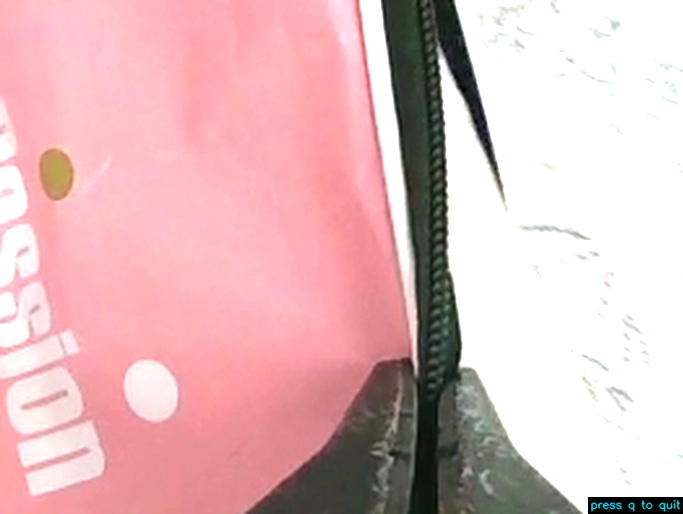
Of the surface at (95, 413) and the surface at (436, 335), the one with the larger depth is the surface at (95, 413).
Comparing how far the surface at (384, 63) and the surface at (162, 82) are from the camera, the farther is the surface at (162, 82).
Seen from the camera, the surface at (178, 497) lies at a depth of 16.7 cm.
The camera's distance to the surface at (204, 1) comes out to 15.6 cm.
